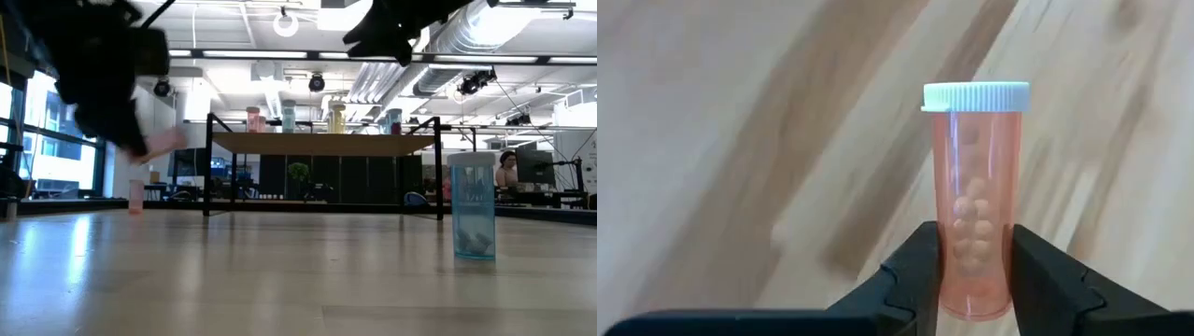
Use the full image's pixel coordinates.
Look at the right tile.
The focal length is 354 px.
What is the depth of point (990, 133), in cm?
8.7
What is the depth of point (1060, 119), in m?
0.197
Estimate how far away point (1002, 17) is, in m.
0.202
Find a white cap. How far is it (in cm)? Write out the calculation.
Pixel: (976, 97)
Endpoints: (924, 97), (1029, 97)
Span in pixels = 1029 - 924 = 105 px
Real span ≈ 2.7 cm
Distance from the camera = focal length · real span / span in pixels = 354 · 2.7 / 105 = 9.1 cm
